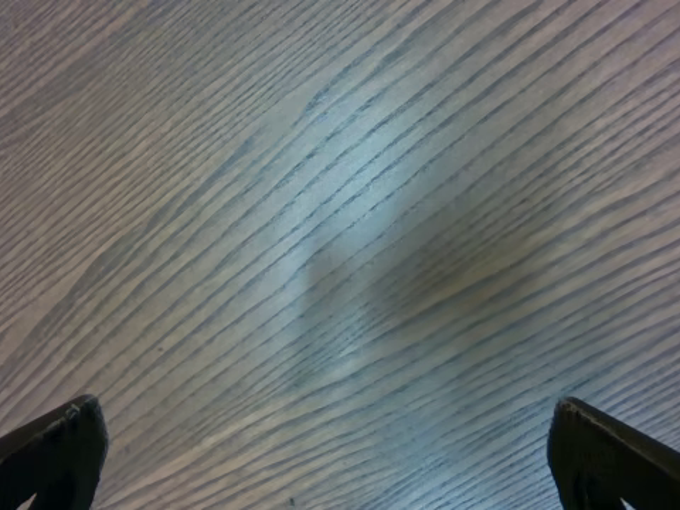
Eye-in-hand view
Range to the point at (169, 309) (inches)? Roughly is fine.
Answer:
I'd say 10 in.
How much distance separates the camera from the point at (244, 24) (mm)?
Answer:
Looks like 226 mm.
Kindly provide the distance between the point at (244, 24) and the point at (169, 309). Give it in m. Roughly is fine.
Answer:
Around 0.15 m, point to point.
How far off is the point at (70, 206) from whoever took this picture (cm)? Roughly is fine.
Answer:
25 cm, roughly.
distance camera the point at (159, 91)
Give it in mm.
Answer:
Maybe 236 mm.
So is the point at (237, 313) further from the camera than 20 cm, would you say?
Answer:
Yes
